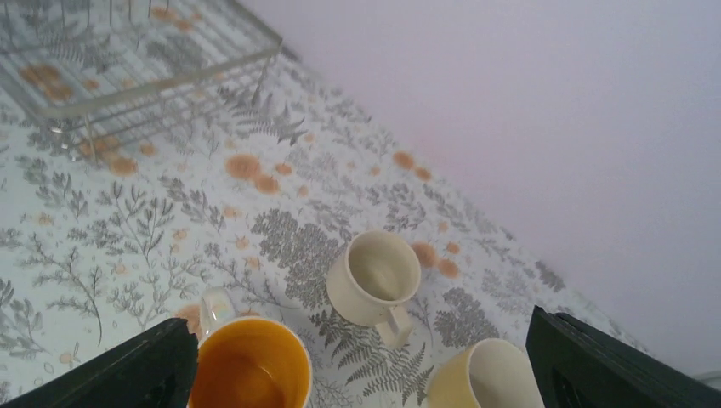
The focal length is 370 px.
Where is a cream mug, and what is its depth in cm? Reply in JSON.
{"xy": [374, 274], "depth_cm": 46.1}
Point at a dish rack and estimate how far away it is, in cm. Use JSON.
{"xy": [118, 65], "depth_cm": 53.2}
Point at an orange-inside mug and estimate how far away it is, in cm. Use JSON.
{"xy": [253, 359], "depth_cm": 34.5}
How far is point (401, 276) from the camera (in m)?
0.43
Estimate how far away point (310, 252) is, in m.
0.46
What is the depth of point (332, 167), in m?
0.56
